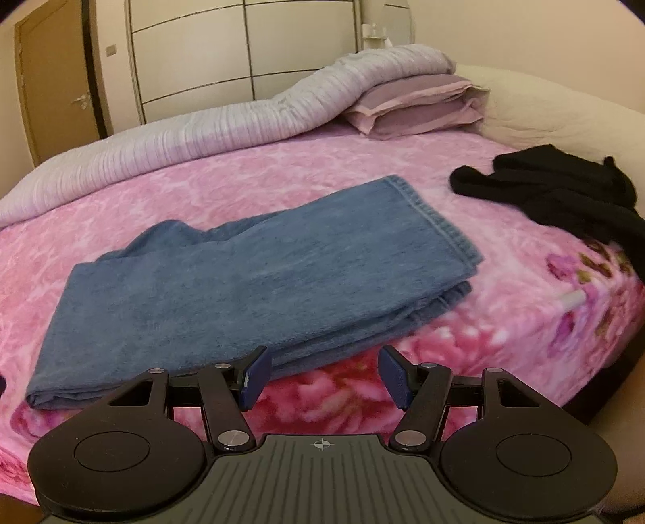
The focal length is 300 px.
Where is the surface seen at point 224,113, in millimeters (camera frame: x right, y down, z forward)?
(-305, -573, 882)

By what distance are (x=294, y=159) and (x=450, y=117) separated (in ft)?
1.838

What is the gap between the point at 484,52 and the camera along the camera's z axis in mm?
826

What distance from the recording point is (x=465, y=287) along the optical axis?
264 millimetres

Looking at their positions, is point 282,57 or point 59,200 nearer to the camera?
point 59,200

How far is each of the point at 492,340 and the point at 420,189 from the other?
1.139ft

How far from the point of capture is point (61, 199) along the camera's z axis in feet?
2.337

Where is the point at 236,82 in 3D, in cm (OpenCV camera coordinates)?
(-54.9, -139.8, 173.9)

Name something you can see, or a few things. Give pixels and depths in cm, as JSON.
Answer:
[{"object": "black garment", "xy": [564, 194], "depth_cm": 33.8}]

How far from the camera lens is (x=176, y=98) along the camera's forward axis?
1.682 m

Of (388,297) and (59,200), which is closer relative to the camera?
(388,297)

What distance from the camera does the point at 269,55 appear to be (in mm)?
1679

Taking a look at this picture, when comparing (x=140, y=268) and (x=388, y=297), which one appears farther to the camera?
(x=140, y=268)

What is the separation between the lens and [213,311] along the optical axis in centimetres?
26.4

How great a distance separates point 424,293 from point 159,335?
9.28 inches

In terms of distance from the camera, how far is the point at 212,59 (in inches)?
62.54

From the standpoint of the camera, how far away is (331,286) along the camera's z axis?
0.859ft

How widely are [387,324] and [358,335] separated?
0.025 metres
